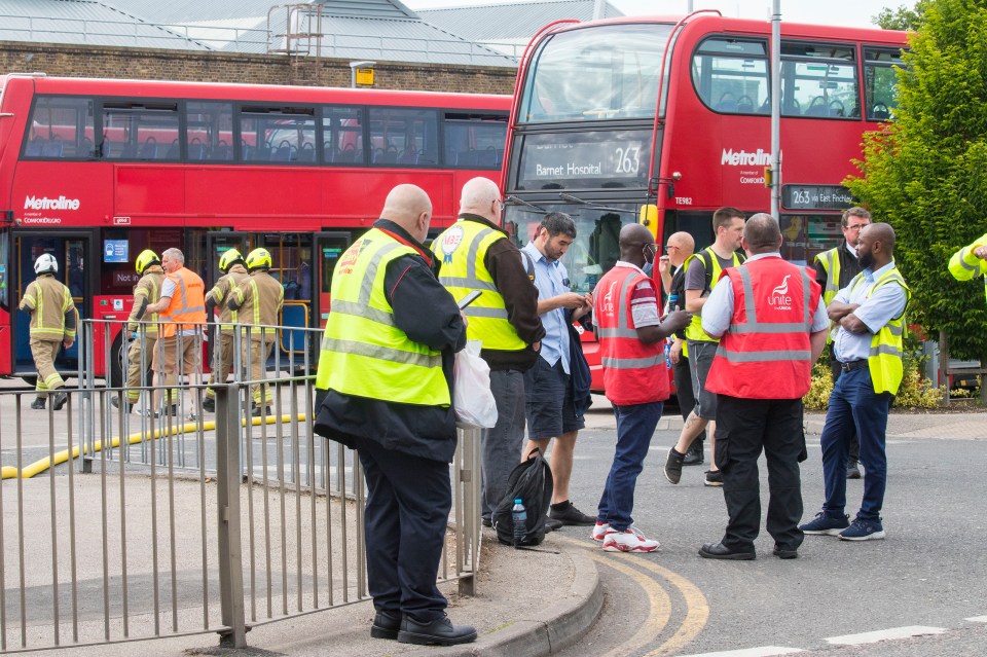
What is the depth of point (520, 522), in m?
14.898
